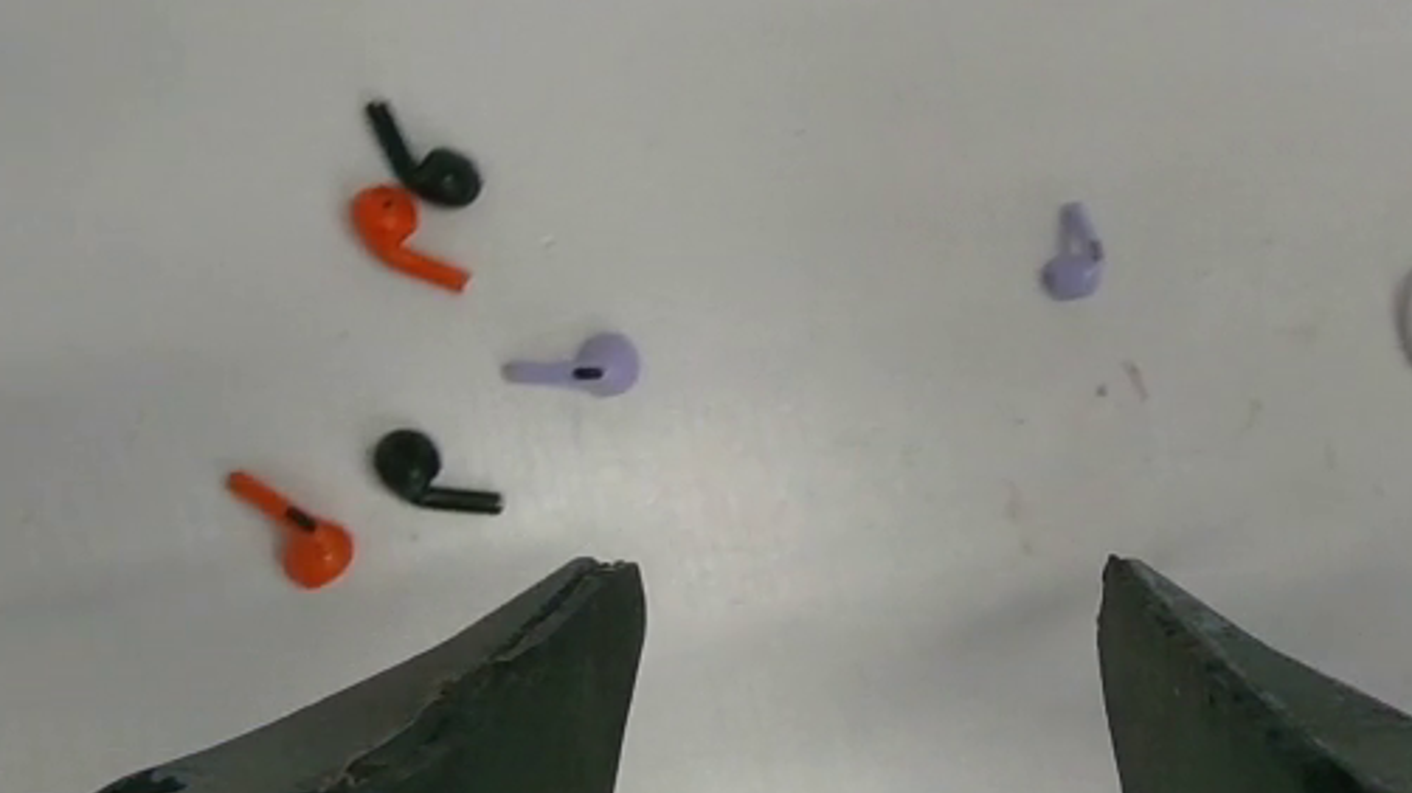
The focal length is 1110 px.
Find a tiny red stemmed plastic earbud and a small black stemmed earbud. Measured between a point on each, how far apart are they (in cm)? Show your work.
Tiny red stemmed plastic earbud: at (383, 212), depth ≈ 26.2 cm
Small black stemmed earbud: at (445, 175), depth ≈ 27.0 cm
Offset in the image plane ≈ 1.6 cm
Depth offset = 27.0 - 26.2 = 0.8 cm
Straight-line distance = √(offset in the image plane² + depth offset²) = √(1.6² + 0.8²) = 1.8 cm
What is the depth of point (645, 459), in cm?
29.8
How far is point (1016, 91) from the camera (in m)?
0.362
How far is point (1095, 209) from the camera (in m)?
0.374
